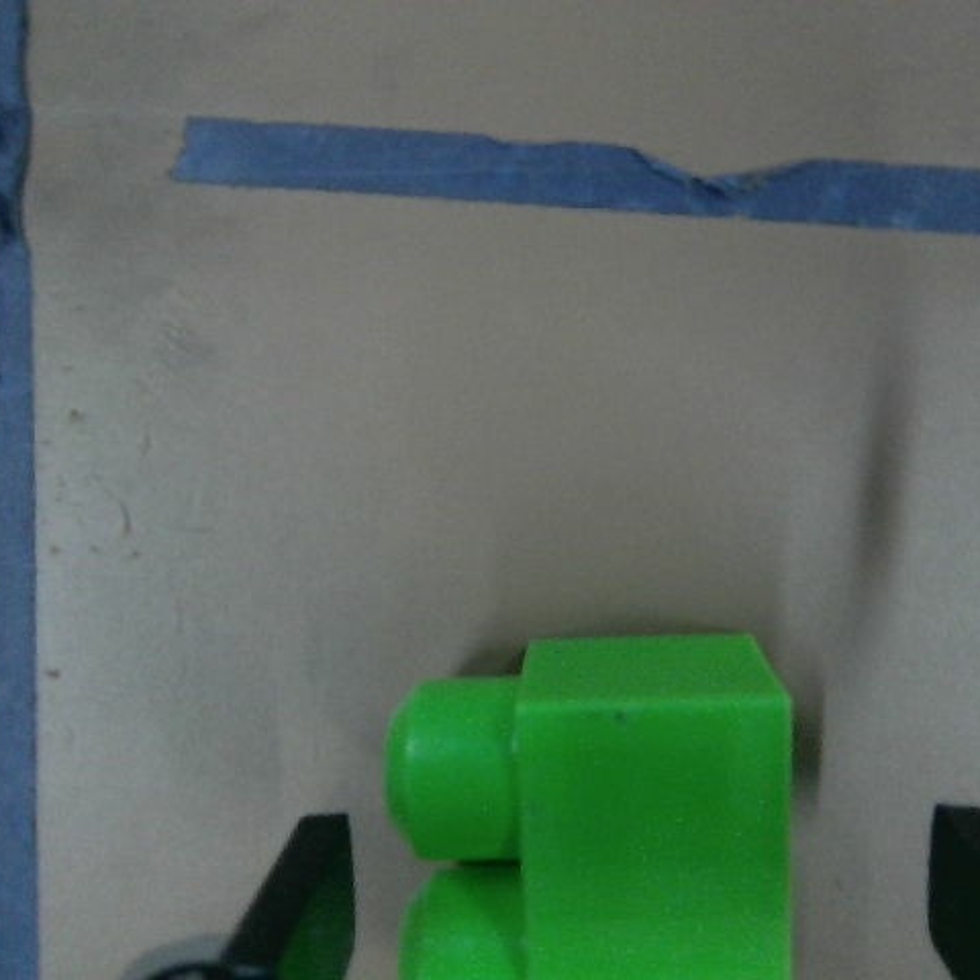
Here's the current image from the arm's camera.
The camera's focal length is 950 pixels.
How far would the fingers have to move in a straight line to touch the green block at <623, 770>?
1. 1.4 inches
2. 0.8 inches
1
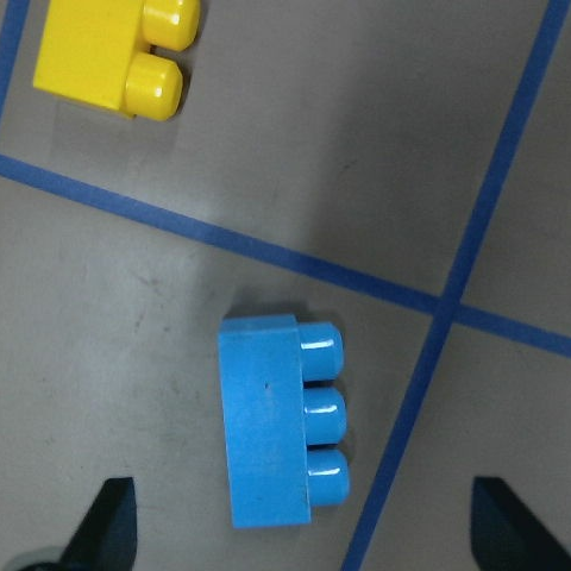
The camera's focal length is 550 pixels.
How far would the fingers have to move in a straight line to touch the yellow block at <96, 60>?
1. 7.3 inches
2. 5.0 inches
1
